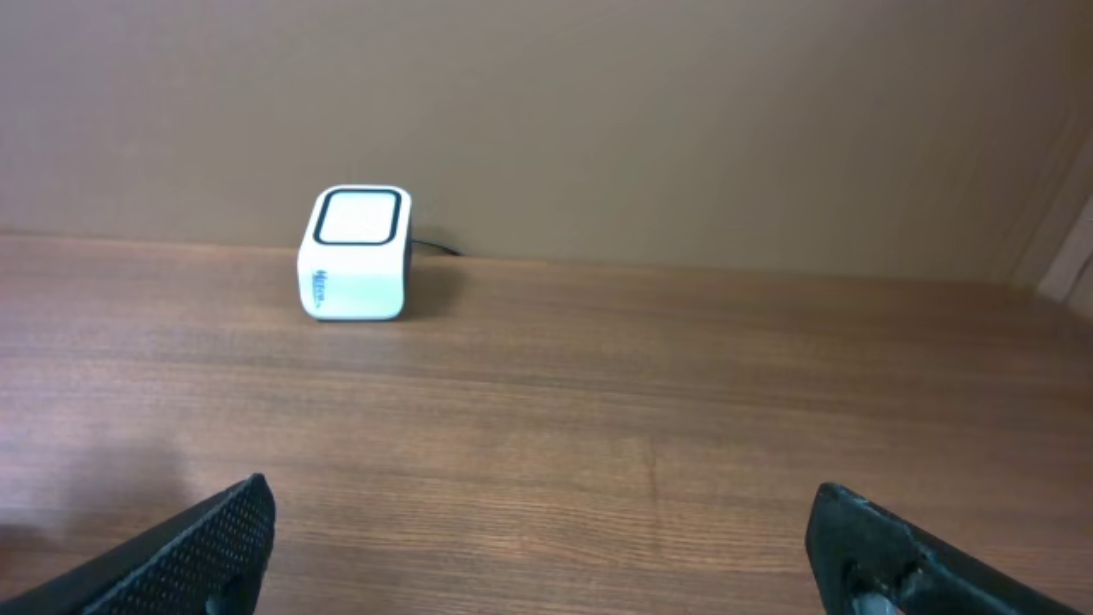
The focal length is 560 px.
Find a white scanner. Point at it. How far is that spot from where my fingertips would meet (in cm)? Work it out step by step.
Where the fingertips would meet: pixel (540, 509), depth: about 9.5 cm
White scanner: pixel (354, 248), depth: about 48.0 cm
Ahead = object depth - fingertip depth = 48.0 - 9.5 = 38.5 cm
Right of the fingertips: about -16.2 cm
Down from the fingertips: about -8.4 cm
Distance = sqrt(ahead^2 + right^2 + down^2) = sqrt(38.5^2 + (-16.2)^2 + (-8.4)^2) = 42.6 cm
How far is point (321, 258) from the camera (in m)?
0.473
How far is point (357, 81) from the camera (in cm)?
55.1
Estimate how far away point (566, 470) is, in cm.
34.3
